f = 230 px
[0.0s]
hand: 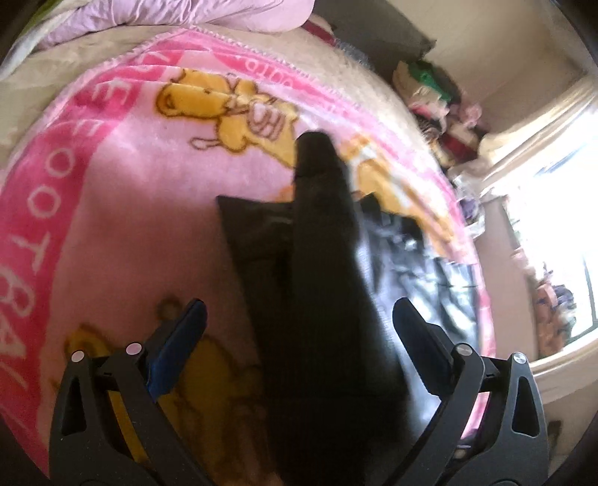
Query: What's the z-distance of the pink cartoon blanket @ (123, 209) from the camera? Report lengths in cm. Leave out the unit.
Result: 13.6
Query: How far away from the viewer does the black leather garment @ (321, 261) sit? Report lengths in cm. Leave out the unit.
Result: 14.0
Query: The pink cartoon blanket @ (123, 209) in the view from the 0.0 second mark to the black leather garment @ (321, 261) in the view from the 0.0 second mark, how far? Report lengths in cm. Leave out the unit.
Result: 14.9
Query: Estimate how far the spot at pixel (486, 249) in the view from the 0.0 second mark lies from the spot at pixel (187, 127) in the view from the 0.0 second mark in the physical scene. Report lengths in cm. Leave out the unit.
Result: 207.9
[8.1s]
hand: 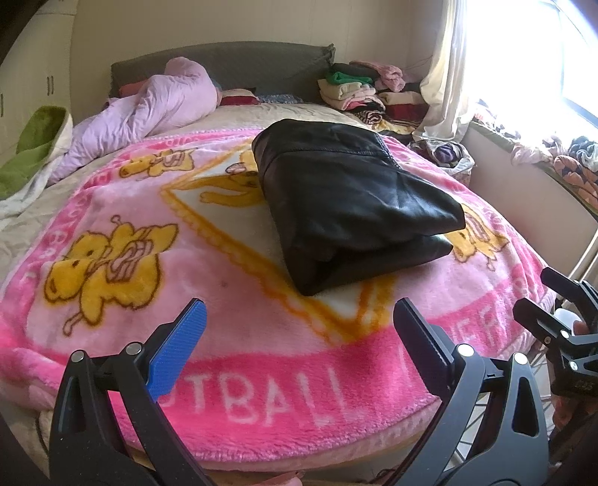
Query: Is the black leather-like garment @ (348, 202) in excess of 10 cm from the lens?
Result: yes
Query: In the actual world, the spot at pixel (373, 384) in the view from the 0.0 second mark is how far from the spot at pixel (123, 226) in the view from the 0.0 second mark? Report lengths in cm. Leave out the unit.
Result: 19.1
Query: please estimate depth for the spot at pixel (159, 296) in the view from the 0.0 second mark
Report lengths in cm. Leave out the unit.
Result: 13.3
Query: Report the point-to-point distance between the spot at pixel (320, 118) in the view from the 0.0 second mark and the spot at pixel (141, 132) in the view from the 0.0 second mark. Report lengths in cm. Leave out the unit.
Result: 29.8
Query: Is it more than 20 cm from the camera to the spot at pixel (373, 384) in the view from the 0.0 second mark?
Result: no
